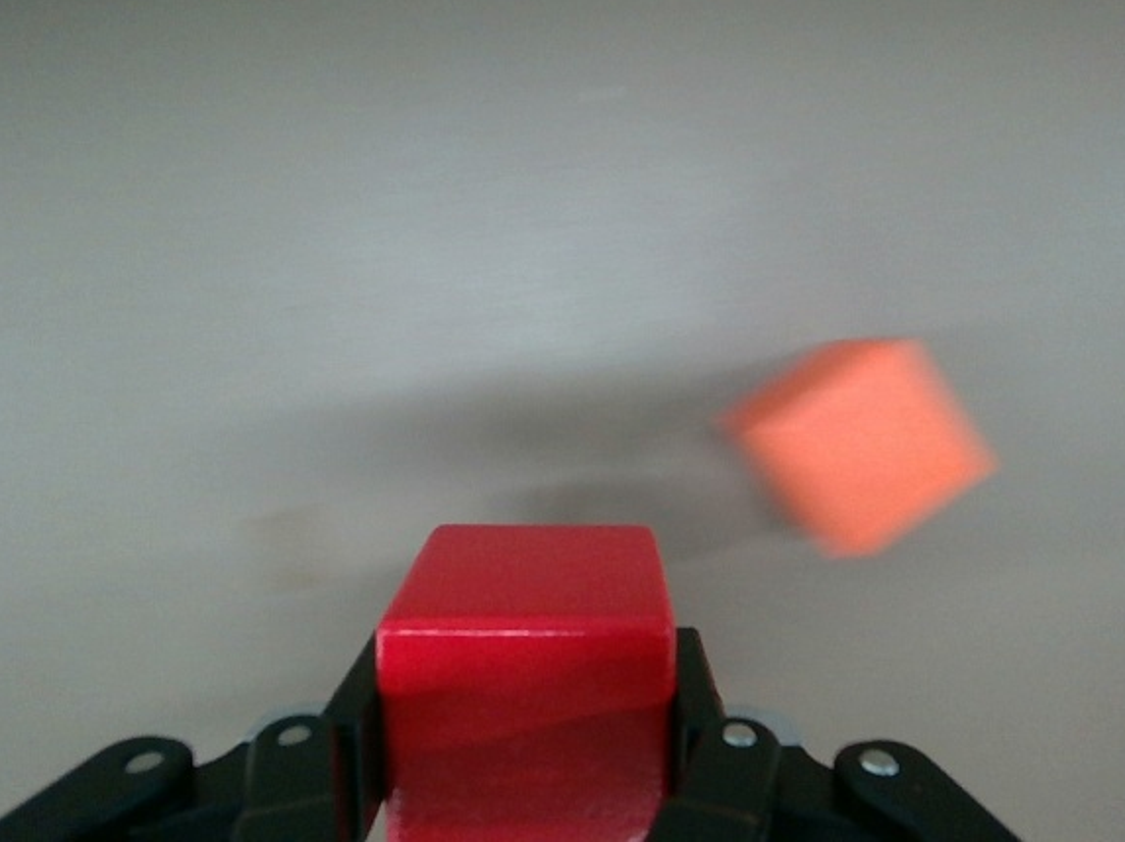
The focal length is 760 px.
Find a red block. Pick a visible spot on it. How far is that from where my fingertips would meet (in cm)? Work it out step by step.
Where the fingertips would meet: pixel (535, 667), depth ≈ 16.4 cm
Red block: pixel (523, 636), depth ≈ 12.2 cm
Ahead = object depth - fingertip depth = 12.2 - 16.4 = -4.2 cm
Right of the fingertips ≈ 0.1 cm
Down from the fingertips ≈ -2.1 cm
Straight-line distance = sqrt(ahead^2 + right^2 + down^2) = sqrt((-4.2)^2 + 0.1^2 + (-2.1)^2) = 4.7 cm
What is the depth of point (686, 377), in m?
0.271
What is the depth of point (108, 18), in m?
0.259
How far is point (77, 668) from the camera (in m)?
0.269
